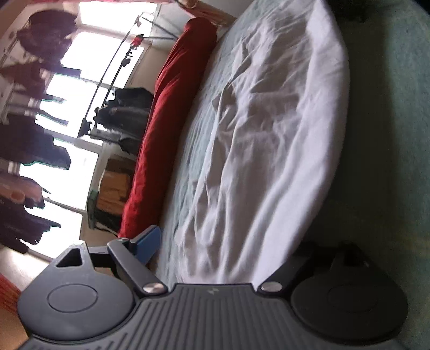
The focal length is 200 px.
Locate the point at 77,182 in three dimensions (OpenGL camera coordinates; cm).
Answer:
(-163.7, -1.6, -200.9)

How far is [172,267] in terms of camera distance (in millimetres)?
340

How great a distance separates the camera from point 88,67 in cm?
189.7

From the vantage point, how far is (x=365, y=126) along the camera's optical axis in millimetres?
85

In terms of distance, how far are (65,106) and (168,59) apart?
1.961m

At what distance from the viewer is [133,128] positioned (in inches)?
54.28

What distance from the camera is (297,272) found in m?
0.068

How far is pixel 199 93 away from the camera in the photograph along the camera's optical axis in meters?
0.557

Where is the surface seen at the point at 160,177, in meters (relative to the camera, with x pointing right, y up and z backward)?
(-0.167, 0.013, -0.612)

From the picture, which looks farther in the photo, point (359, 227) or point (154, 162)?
point (154, 162)

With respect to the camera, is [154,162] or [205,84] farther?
[154,162]

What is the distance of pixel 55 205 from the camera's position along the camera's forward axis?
1879mm

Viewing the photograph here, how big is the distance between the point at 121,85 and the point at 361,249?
2613 millimetres

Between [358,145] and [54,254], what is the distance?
9.714 feet

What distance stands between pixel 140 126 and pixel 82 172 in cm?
128.2

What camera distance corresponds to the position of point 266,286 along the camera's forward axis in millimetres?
61

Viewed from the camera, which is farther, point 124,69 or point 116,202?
point 124,69
